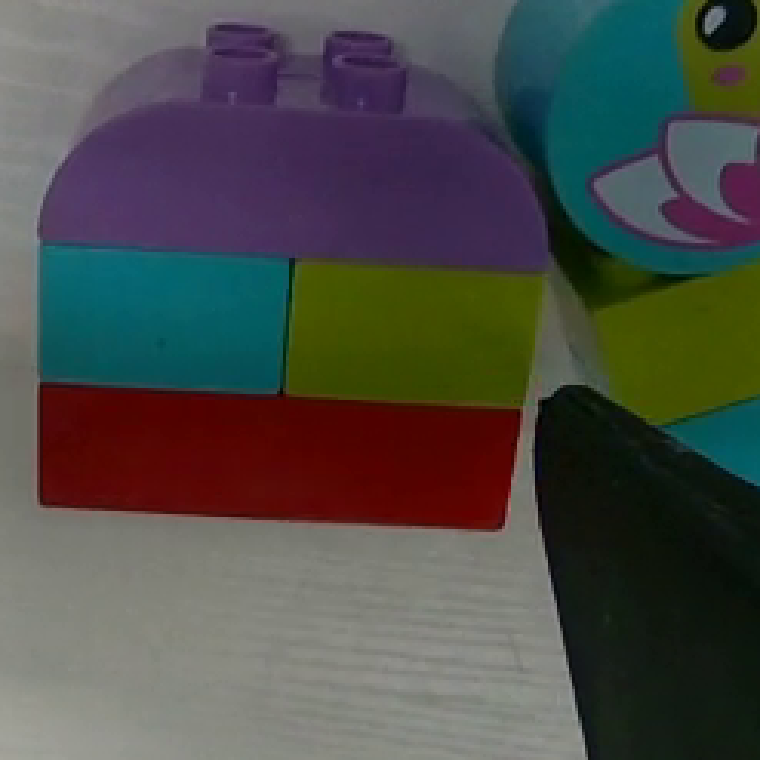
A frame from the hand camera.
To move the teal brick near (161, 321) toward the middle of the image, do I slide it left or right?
right
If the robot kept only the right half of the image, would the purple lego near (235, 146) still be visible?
no
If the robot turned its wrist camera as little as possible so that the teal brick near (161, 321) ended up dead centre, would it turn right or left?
left
